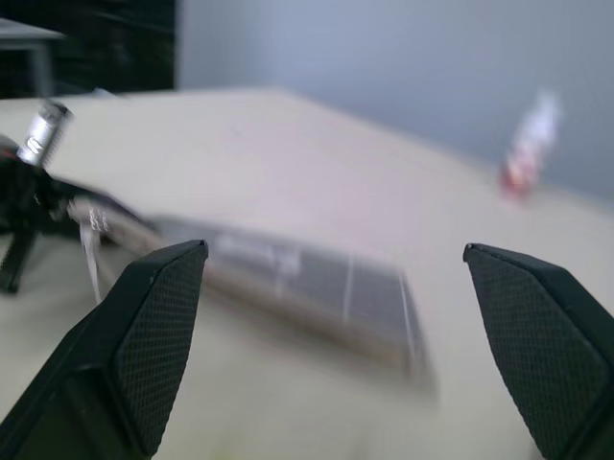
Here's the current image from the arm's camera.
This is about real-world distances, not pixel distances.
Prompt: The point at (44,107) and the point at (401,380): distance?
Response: 25.9 centimetres.

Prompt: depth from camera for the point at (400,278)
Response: 29.7 centimetres.

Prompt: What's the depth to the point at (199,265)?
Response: 9.7 centimetres.

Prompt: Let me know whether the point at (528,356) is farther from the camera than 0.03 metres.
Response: Yes.

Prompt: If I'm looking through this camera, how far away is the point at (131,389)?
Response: 6.1 centimetres.

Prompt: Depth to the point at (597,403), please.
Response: 5.8 centimetres.

